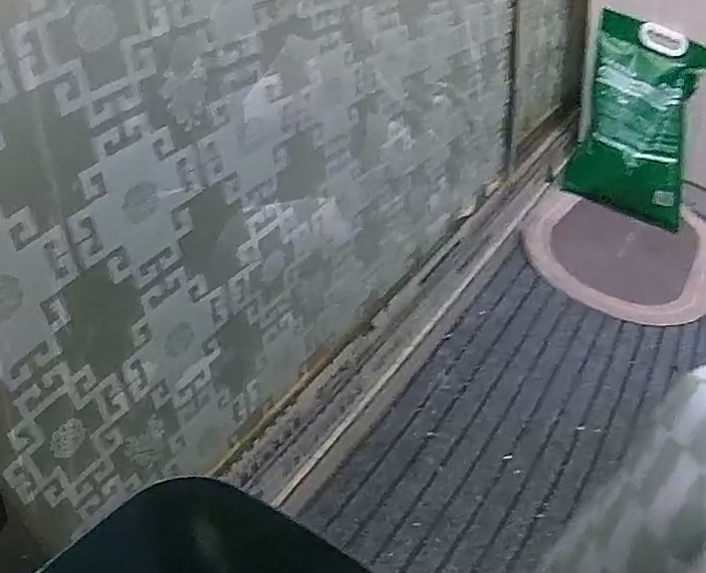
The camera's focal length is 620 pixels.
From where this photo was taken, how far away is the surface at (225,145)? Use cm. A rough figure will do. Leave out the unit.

43

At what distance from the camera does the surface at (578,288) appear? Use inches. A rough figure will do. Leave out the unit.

40

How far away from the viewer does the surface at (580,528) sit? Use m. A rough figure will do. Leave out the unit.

0.29

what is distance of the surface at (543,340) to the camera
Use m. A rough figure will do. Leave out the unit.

0.89

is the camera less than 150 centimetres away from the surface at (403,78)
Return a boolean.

true

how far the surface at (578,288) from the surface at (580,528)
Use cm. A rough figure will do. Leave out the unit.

77

